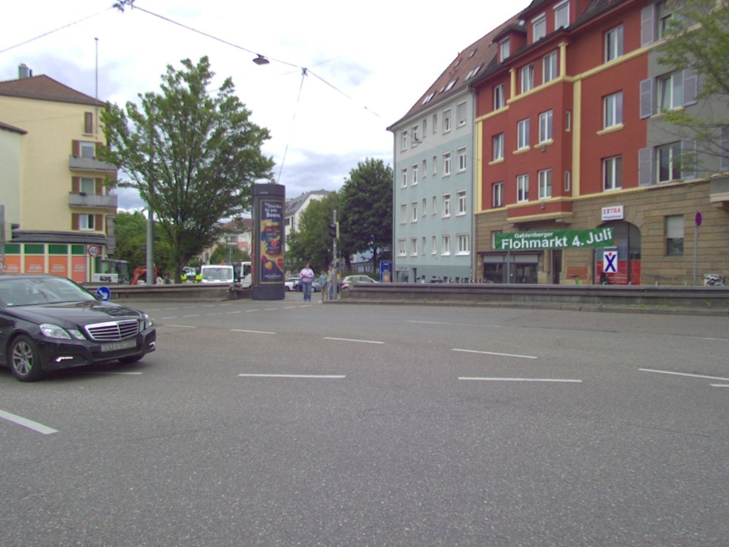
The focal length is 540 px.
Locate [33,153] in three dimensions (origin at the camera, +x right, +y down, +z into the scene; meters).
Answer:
(-26.08, -9.19, 42.51)

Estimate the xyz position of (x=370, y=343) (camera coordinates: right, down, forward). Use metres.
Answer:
(0.11, 1.28, 10.22)

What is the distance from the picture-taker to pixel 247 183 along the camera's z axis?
26571 mm

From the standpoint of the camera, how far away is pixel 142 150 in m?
21.7

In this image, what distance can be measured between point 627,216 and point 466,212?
14.6 metres

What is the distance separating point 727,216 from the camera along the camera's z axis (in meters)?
22.7

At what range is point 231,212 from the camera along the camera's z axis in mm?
26364

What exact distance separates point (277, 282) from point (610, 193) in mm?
17651

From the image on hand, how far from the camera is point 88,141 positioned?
44.1 m

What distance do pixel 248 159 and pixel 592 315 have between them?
1837 cm

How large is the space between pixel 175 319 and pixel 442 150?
31.8m

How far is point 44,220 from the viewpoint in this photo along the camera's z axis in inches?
1692

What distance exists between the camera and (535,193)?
32.4m

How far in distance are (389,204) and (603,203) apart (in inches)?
1148

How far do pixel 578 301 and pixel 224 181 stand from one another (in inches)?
667

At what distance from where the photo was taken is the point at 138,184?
24.2 metres

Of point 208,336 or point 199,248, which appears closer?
point 208,336

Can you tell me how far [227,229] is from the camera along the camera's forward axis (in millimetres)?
26573

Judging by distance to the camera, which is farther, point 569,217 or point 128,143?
point 569,217

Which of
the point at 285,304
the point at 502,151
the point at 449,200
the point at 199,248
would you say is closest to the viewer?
the point at 285,304

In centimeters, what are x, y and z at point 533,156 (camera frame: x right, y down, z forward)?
(1009, -680, 3256)

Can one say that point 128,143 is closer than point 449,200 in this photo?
Yes

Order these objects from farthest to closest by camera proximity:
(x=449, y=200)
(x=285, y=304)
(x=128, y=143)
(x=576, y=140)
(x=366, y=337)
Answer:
(x=449, y=200) > (x=576, y=140) > (x=128, y=143) > (x=285, y=304) > (x=366, y=337)
